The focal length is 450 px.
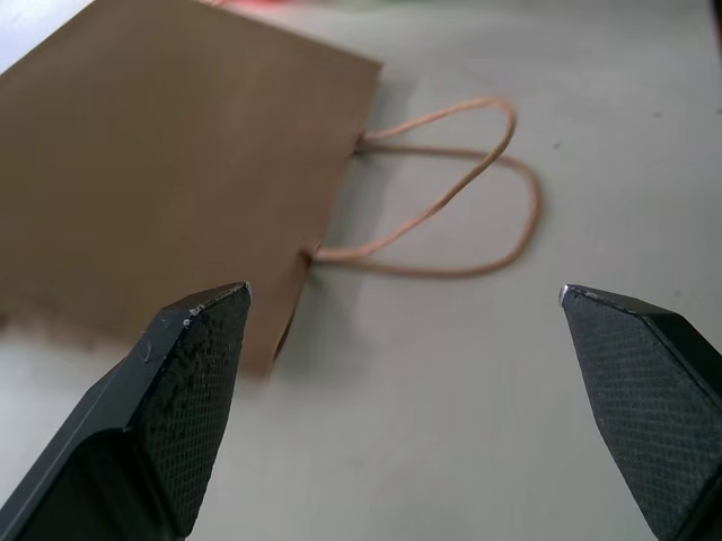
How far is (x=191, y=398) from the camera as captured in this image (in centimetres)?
6.9

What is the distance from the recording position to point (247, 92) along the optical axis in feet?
0.76

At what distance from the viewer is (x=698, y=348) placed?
66 millimetres

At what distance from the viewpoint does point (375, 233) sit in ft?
0.66

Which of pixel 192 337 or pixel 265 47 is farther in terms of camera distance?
pixel 265 47

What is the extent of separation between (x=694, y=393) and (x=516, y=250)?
13.2cm

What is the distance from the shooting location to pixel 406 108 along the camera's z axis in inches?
9.70

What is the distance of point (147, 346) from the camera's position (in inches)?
2.62

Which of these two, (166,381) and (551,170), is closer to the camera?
(166,381)

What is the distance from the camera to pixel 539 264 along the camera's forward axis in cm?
18.5

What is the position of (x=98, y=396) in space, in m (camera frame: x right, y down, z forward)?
(-0.036, 0.017, 0.060)

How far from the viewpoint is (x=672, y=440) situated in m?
0.07

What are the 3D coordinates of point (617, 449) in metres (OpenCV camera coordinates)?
(0.047, 0.033, 0.080)

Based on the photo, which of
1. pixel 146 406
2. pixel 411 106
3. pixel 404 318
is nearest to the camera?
pixel 146 406

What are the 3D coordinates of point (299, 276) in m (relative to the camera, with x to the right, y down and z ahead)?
(-0.026, 0.002, 0.186)

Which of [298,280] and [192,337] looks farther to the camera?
[298,280]

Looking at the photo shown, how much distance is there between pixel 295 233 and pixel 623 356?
0.14 metres

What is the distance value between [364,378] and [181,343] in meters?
0.11

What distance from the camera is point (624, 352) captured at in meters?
0.08

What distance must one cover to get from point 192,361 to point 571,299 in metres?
0.08

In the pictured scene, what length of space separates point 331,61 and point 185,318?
0.738 ft

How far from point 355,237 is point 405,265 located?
27 mm

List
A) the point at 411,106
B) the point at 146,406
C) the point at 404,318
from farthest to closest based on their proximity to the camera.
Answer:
the point at 411,106 > the point at 404,318 > the point at 146,406
